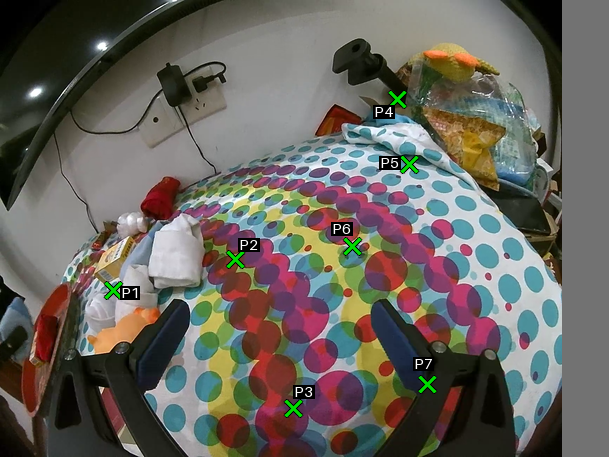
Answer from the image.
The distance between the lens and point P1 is 25.0 cm.
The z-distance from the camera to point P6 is 17.0 cm.
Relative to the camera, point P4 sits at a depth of 32.2 cm.
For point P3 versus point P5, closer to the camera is point P3.
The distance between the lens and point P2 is 20.8 cm.
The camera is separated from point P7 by 4.5 cm.
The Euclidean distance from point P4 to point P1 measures 61.1 cm.
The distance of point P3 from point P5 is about 27.7 cm.
